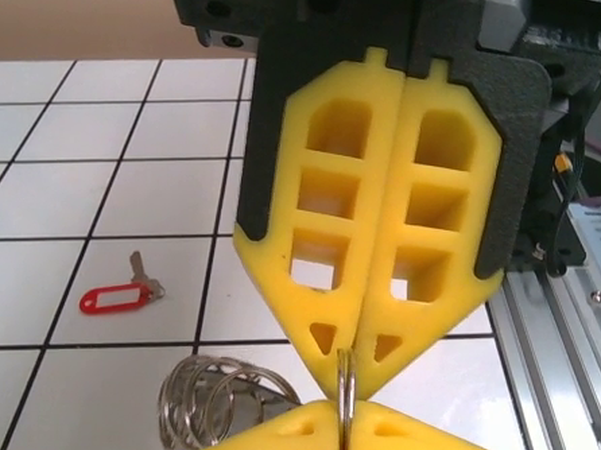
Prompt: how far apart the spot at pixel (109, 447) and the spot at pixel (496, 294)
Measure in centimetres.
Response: About 26.8 cm apart.

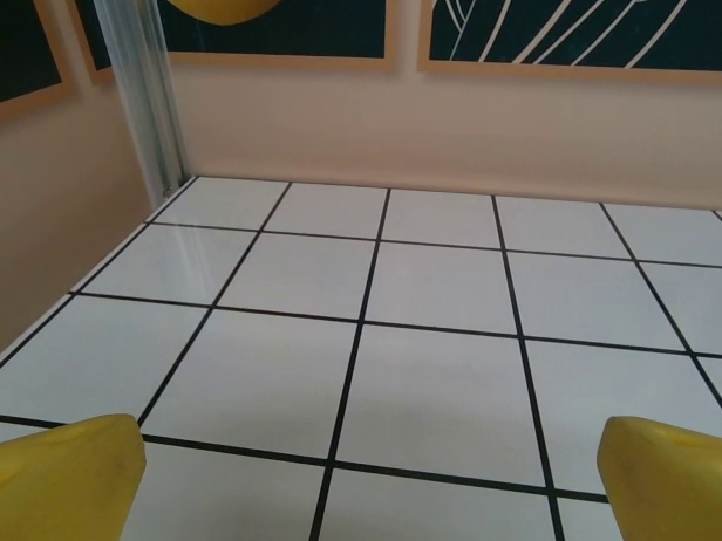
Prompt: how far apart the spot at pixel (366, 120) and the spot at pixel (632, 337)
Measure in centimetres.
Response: About 31.4 cm apart.

